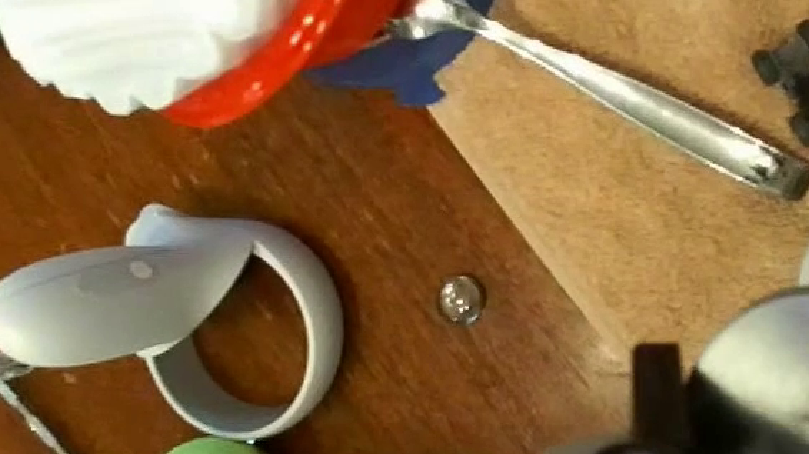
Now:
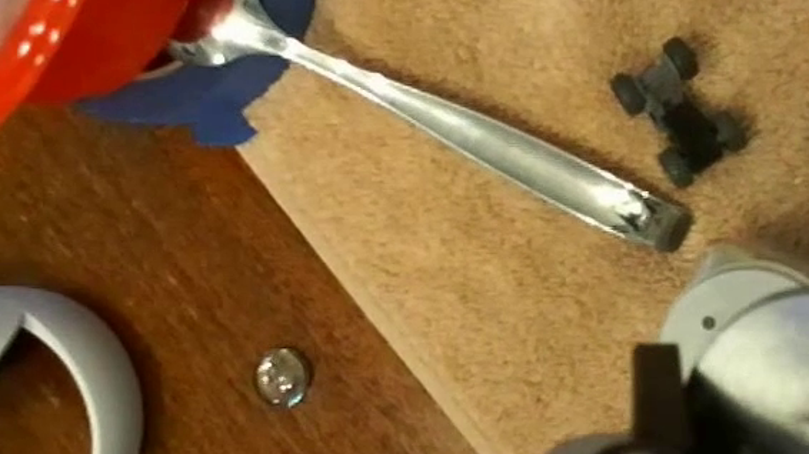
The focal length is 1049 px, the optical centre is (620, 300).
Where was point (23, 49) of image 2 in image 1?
[296, 36]
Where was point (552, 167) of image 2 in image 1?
[696, 127]
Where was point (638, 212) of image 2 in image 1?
[767, 165]
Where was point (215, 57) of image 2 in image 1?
[415, 31]
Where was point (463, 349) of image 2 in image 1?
[616, 279]
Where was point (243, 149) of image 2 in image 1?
[433, 108]
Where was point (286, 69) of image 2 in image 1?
[471, 40]
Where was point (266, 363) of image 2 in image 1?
[448, 287]
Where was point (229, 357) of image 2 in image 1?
[416, 282]
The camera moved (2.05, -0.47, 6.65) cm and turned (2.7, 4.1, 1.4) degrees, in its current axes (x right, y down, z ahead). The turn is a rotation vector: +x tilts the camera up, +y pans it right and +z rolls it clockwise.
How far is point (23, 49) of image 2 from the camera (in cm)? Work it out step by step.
Same point in image 1: (296, 36)
Lens distortion: small
Corrected for the turn = (296, 36) rotated by (-2.7, -4.1, -1.4) degrees = (210, 91)
Disparity in x = 210 − 23 = 187 px
Pixels from centre = 210 − 620 = -410 px
Depth = (focal length × move right − pixels from centre × move ahead) / disparity = (1049 × 2.05 − (-410) × 6.65) / 187 = (2150.45 − (-2726.5)) / 187 = 4876.95 / 187 = 26.1 cm
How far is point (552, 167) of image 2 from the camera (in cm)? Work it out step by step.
Same point in image 1: (696, 127)
Lens distortion: small
Corrected for the turn = (696, 127) rotated by (-2.7, -4.1, -1.4) degrees = (617, 177)
Disparity in x = 617 − 552 = 65 px
Pixels from centre = 617 − 620 = -3 px
Depth = (focal length × move right − pixels from centre × move ahead) / disparity = (1049 × 2.05 − (-3) × 6.65) / 65 = (2150.45 − (-19.95)) / 65 = 2170.4 / 65 = 33.4 cm
